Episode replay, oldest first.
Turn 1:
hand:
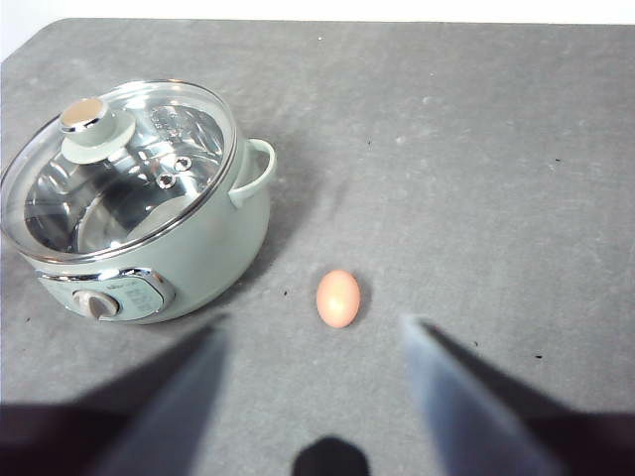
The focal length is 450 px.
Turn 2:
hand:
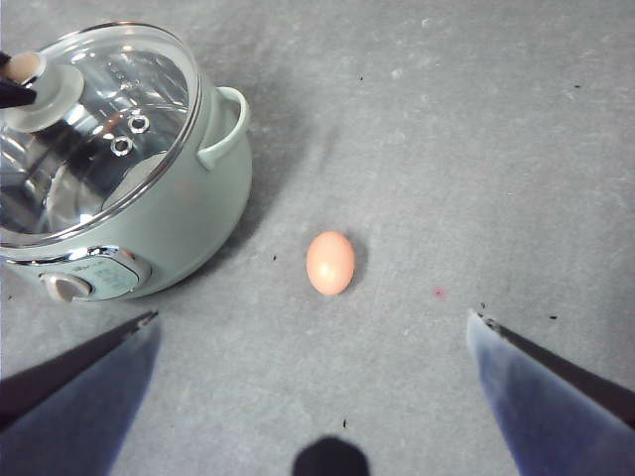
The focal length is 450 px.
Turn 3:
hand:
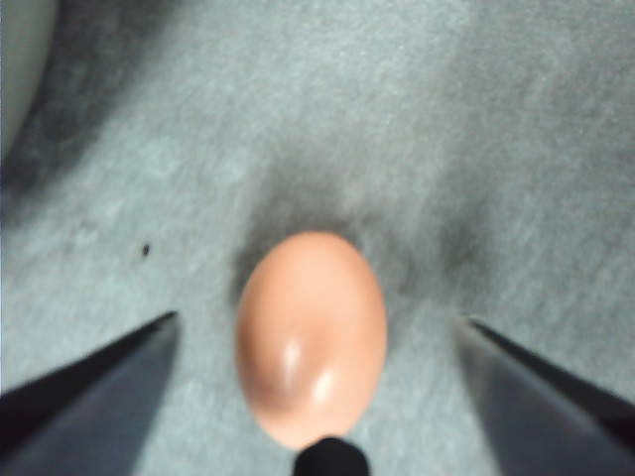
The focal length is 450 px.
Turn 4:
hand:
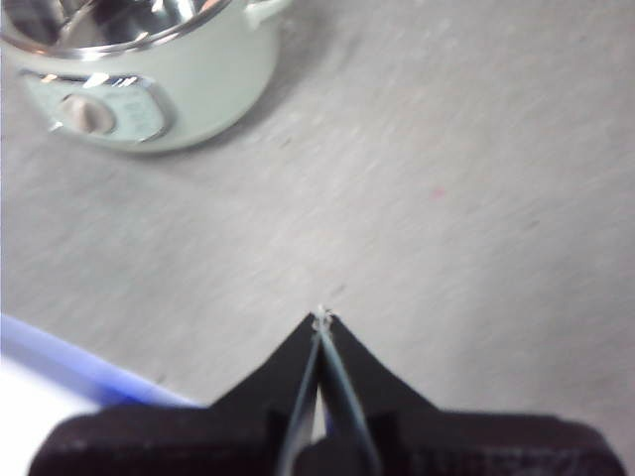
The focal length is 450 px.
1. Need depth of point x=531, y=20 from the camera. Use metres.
about 0.512 meters
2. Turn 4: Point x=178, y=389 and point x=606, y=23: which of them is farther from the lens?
point x=606, y=23
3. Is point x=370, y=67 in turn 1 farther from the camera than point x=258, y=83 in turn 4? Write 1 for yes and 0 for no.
1
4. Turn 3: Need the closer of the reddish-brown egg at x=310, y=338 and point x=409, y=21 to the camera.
the reddish-brown egg at x=310, y=338
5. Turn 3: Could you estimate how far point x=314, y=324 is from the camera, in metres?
about 0.115 meters
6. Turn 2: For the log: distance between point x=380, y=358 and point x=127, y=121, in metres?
about 0.341 meters
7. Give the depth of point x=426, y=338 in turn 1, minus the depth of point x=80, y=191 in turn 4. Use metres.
-0.320 meters
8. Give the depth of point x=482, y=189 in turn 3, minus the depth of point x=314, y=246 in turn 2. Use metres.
-0.250 meters
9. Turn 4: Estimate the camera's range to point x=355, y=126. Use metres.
about 0.458 meters
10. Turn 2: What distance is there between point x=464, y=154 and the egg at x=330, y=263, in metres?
about 0.176 meters
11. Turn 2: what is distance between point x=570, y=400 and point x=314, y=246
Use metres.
about 0.313 meters
